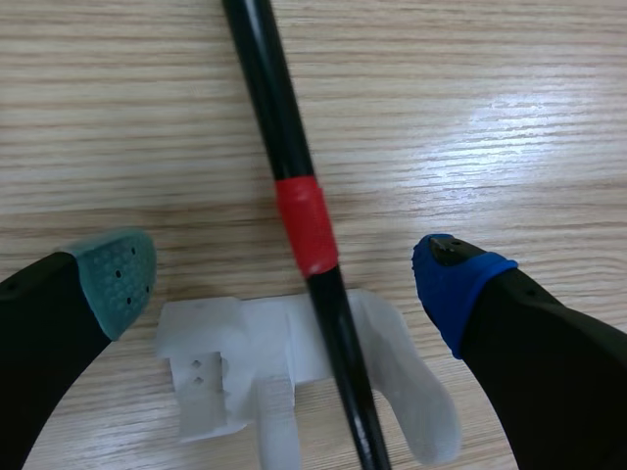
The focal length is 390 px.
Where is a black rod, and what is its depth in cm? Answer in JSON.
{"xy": [263, 88], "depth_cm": 9.6}
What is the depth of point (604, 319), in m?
0.21
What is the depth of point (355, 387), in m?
0.13
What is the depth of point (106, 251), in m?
0.10
